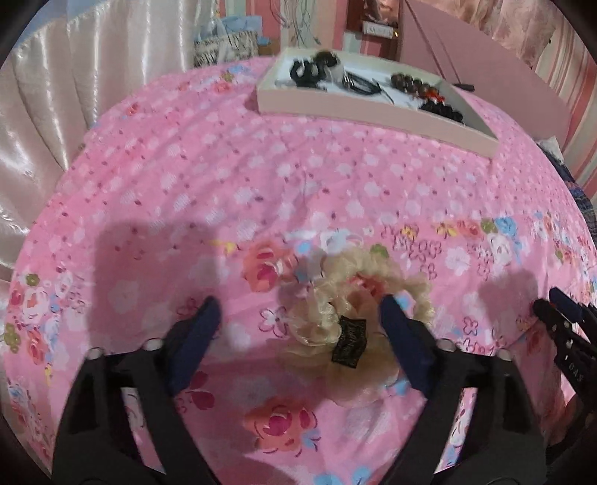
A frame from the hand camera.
The distance from the camera to the spot at pixel (438,288) is 13.4 cm.
Of the spot at pixel (393,160) and the spot at pixel (222,275), the lower depth value goes to the spot at pixel (222,275).
Measured from the camera, the farther of the spot at pixel (223,213) and the spot at pixel (383,62) is the spot at pixel (383,62).
